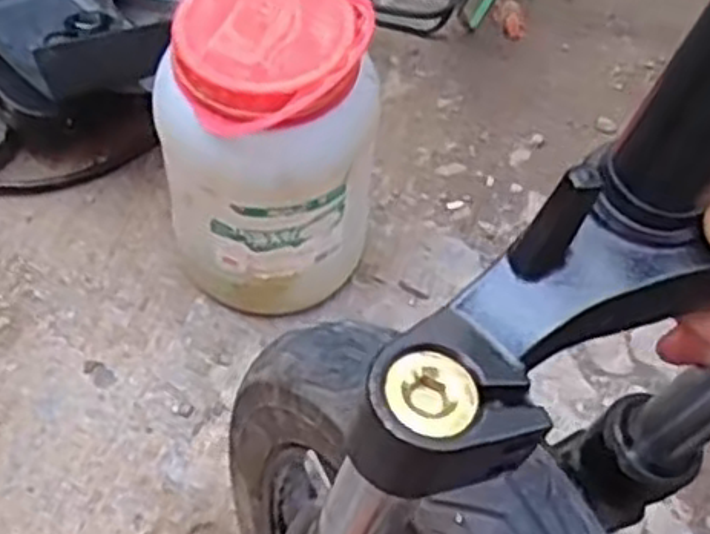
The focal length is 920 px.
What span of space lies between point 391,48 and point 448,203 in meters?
0.231

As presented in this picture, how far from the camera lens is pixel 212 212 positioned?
72.8cm

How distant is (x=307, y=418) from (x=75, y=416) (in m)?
0.394

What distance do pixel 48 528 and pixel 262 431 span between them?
29.7cm

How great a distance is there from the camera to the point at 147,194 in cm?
92.4

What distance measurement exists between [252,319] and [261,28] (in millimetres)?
286

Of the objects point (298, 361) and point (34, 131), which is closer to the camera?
point (298, 361)

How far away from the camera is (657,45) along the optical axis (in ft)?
3.663

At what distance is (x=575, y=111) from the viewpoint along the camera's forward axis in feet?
3.408

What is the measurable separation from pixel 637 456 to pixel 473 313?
172mm

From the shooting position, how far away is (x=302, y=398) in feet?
1.458

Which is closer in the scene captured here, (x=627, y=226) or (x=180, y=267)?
(x=627, y=226)

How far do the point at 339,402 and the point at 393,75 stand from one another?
2.303 feet

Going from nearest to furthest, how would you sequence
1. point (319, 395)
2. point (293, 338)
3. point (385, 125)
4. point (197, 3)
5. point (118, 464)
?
point (319, 395), point (293, 338), point (197, 3), point (118, 464), point (385, 125)

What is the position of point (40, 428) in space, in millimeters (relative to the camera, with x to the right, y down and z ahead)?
(-267, 137, 764)

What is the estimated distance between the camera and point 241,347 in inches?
32.92

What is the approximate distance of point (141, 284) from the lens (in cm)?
86.0

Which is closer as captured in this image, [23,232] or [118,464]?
[118,464]

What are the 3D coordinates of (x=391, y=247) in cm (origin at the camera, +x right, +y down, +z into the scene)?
(3.5, -1.8, 91.2)

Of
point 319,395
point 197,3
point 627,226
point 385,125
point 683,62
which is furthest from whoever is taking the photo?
point 385,125

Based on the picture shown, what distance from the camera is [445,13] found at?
0.992m

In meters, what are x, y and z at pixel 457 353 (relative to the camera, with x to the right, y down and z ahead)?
(0.027, 0.023, 0.248)

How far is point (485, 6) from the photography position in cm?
113.3
